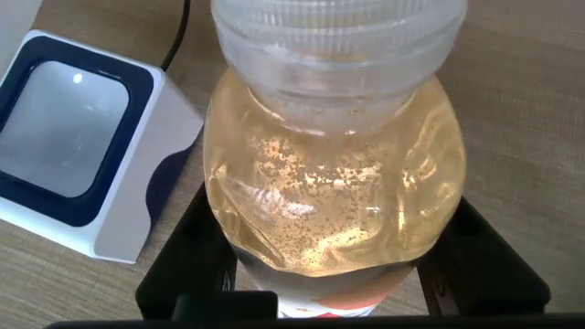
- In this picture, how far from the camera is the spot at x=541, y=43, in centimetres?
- ~23.8 cm.
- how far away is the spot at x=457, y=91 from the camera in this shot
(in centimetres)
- ~22.6 cm.
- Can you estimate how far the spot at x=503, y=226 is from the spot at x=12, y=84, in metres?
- ~0.306 m.
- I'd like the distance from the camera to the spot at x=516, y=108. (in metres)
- ~0.220 m.
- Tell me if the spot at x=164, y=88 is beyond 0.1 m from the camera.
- Yes.
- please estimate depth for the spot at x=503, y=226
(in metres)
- ~0.194 m.
